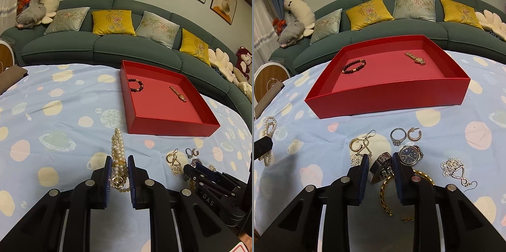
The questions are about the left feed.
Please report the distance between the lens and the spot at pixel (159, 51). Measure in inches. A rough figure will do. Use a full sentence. From the viewpoint of this photo, the spot at pixel (159, 51) is 32 inches away.
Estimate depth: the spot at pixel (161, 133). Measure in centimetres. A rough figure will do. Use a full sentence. Along the camera's viewing axis, the spot at pixel (161, 133) is 23 centimetres out.
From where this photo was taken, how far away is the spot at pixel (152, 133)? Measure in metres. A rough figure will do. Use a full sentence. The camera sees the spot at pixel (152, 133) at a depth of 0.23 metres.
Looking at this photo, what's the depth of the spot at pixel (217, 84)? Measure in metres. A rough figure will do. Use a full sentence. The depth of the spot at pixel (217, 84) is 0.89 metres.
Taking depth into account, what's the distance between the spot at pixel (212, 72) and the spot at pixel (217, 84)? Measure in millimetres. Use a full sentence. A string stretched from the spot at pixel (212, 72) to the spot at pixel (217, 84) would measure 142 millimetres.
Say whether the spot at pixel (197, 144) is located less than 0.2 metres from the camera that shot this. no
